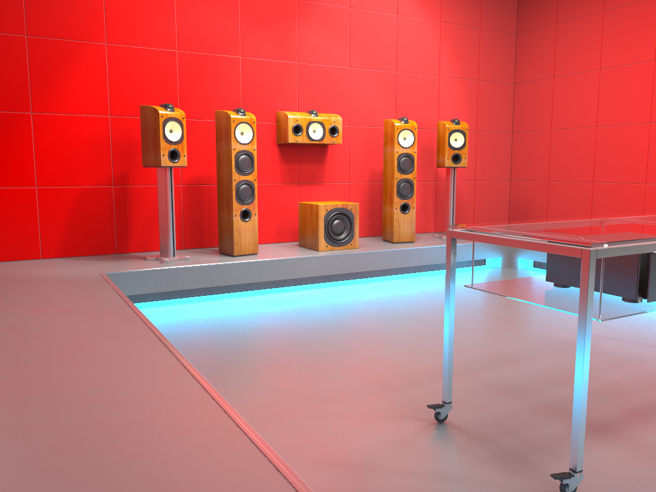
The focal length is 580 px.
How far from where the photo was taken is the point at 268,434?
192 centimetres

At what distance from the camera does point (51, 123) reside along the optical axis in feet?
13.0

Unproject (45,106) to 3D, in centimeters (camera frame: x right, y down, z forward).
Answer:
(-192, -95, 394)

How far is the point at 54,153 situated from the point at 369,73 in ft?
8.80

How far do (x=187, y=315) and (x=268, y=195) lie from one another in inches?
63.0

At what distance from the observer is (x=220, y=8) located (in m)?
4.44

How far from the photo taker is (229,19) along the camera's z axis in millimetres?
4481

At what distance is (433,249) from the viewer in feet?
15.5

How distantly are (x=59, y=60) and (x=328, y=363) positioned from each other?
2892 mm

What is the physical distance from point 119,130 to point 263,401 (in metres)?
2.76

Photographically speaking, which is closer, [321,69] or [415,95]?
[321,69]

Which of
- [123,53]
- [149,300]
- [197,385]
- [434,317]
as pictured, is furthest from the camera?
[123,53]

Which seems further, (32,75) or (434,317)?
(32,75)

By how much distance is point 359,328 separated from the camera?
3.19 m

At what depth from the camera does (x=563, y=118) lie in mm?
5508

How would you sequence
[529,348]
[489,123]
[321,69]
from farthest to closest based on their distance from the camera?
[489,123]
[321,69]
[529,348]

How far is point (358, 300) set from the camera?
3.89 metres

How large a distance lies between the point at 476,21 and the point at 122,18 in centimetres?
335

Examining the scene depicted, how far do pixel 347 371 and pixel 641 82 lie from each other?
3.91 m

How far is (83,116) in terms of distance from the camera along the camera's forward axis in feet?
13.3

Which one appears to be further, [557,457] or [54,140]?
[54,140]

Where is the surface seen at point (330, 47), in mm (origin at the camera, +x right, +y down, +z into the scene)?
(19, -1694, 4928)

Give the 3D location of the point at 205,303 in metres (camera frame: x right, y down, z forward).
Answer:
(-0.80, 0.38, 3.78)
